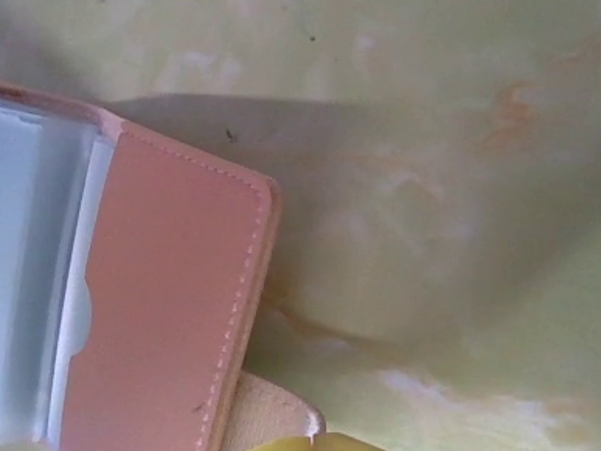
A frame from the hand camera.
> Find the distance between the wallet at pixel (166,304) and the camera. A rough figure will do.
~14 centimeters
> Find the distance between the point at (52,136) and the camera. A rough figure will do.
~15 centimeters
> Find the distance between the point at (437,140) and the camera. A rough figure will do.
~12 centimeters
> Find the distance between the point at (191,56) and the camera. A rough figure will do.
~15 centimeters
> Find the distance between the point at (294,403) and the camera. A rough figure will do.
~13 centimeters
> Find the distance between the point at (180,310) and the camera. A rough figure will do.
~14 centimeters
